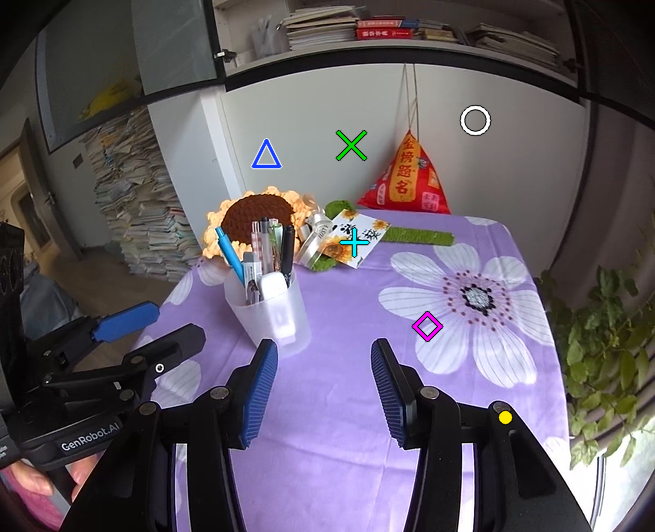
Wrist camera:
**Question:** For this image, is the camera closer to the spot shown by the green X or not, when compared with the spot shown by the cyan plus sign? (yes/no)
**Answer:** no

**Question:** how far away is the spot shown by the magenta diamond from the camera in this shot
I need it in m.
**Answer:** approx. 0.275 meters

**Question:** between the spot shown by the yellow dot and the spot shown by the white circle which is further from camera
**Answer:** the spot shown by the white circle

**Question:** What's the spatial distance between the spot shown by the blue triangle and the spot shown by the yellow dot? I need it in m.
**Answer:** approx. 0.749 meters

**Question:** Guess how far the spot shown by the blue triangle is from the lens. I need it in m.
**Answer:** approx. 0.644 meters

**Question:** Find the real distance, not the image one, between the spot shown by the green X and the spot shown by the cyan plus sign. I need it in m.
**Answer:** approx. 0.360 meters

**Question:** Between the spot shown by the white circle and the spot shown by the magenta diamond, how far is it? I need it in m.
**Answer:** approx. 0.532 meters

